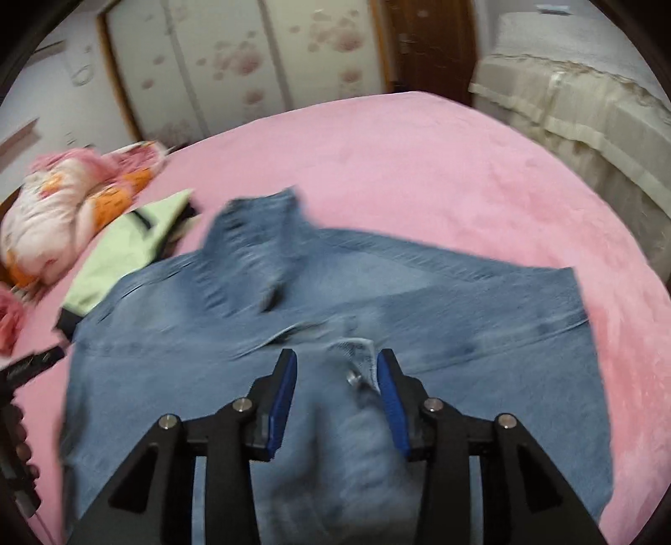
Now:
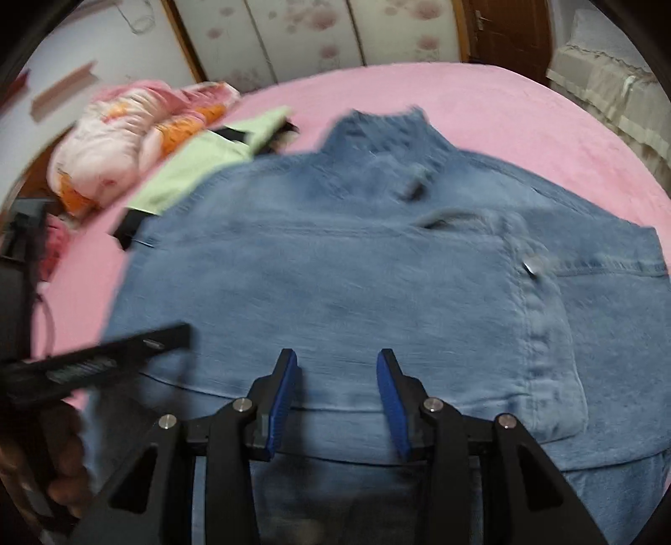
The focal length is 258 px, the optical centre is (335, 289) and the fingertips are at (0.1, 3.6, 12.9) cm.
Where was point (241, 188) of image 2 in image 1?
[141, 298]
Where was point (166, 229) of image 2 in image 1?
[93, 337]
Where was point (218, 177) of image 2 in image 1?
[124, 285]
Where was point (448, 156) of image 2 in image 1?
[313, 246]
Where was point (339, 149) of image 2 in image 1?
[216, 251]
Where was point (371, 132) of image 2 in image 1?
[246, 225]
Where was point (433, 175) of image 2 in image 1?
[295, 273]
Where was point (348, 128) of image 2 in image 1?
[225, 225]
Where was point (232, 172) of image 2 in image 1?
[135, 280]
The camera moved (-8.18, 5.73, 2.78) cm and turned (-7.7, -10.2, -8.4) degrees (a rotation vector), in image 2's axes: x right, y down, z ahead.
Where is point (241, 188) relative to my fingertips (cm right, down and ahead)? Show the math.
Same point in image 1: (141, 298)
Lens distortion: too large to triangulate
Depth by eye ≈ 25.6 cm
Right of the camera ≈ -10.4 cm
Down from the camera ≈ -11.2 cm
From the fingertips = (right, down, depth) − fingertips = (-10.4, -11.2, 25.6) − (0.1, 3.6, 12.9) = (-10.5, -14.8, 12.7) cm
Would the fingertips close on that exact spot? no
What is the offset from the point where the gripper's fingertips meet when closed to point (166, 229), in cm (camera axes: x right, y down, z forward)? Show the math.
Same point in image 1: (93, 337)
Lens distortion: too large to triangulate
Depth by eye ≈ 26.0 cm
Right of the camera ≈ -20.6 cm
Down from the camera ≈ -7.3 cm
From the fingertips = (right, down, depth) − fingertips = (-20.6, -7.3, 26.0) − (0.1, 3.6, 12.9) = (-20.7, -10.9, 13.1) cm
Would the fingertips close on that exact spot? no
